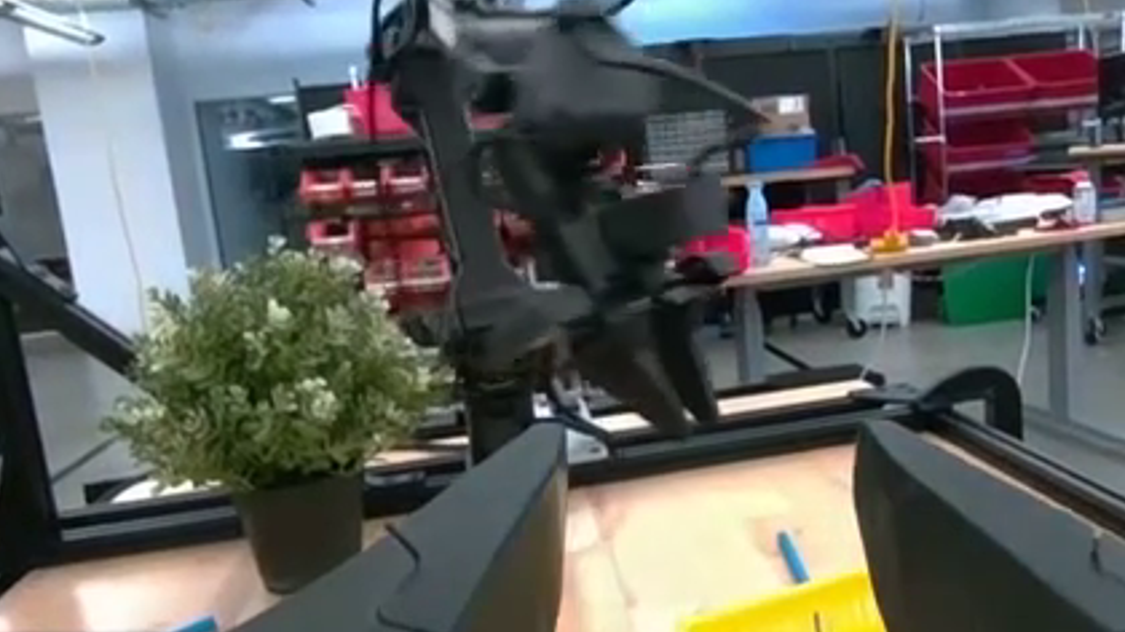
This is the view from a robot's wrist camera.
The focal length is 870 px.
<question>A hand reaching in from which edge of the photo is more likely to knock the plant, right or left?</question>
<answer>Left.</answer>
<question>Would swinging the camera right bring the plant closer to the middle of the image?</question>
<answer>No.</answer>
